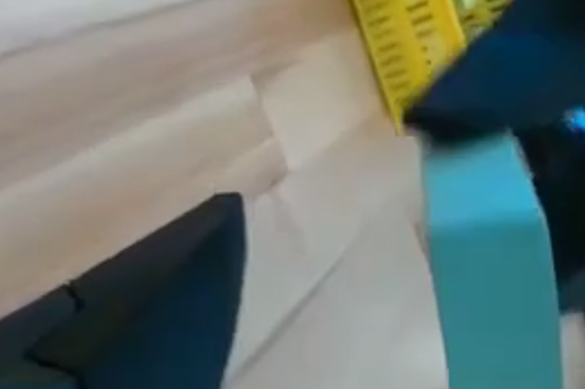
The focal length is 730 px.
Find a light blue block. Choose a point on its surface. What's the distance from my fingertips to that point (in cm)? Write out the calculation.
Where the fingertips would meet: at (433, 226), depth ≈ 11.0 cm
Light blue block: at (490, 255), depth ≈ 9.8 cm
Ahead = object depth − fingertip depth = 9.8 − 11.0 = -1.2 cm
Right of the fingertips ≈ 0.7 cm
Down from the fingertips ≈ 0.2 cm
Total distance = √(ahead² + right² + down²) = √((-1.2)² + 0.7² + 0.2²) = 1.4 cm
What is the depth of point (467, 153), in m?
0.119
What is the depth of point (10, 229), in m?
0.186
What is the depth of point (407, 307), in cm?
35.0
